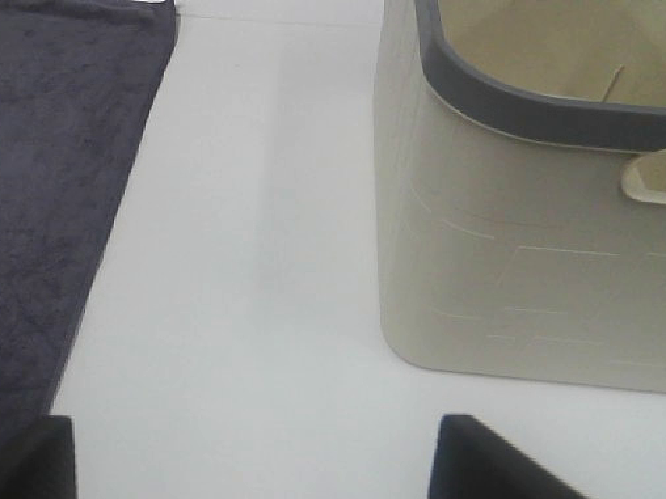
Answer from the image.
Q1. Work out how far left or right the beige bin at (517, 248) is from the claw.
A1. Maybe 5.1 in right.

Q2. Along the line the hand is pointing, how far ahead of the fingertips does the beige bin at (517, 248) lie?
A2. Approx. 7.7 in.

